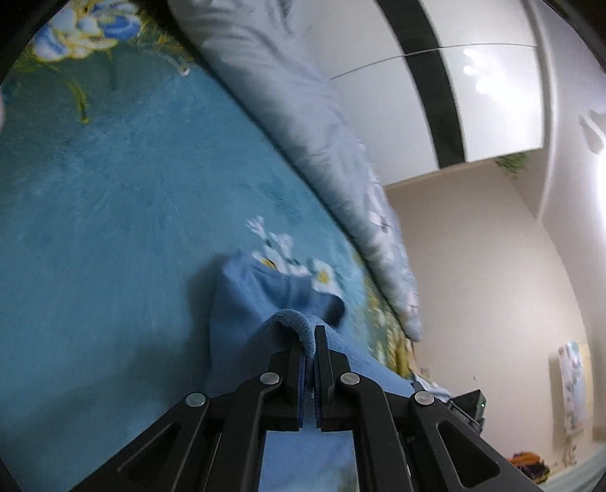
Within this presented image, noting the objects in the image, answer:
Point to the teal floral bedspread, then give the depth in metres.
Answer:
(107,228), 0.113 metres

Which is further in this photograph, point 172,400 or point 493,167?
point 493,167

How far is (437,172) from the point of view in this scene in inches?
119.10

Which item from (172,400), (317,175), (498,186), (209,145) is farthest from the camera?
(498,186)

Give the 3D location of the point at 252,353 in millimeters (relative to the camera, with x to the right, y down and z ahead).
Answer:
(-28, 59, 122)

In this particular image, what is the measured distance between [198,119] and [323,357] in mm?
257

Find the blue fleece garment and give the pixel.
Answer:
(263, 306)

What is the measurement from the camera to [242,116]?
0.973 ft

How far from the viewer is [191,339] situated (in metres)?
0.147

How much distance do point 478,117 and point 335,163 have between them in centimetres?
168.3

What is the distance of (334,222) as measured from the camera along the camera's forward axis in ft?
1.630

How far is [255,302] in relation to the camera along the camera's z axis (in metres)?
0.179

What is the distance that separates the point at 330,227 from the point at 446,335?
2.076 m

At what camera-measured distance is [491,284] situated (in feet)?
5.985

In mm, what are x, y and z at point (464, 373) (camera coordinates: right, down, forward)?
(1449, 1105, 1538)

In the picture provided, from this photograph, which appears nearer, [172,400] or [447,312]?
[172,400]

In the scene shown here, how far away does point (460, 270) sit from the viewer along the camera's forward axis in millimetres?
2117

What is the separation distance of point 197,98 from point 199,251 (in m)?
0.186

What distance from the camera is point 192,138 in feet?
0.667
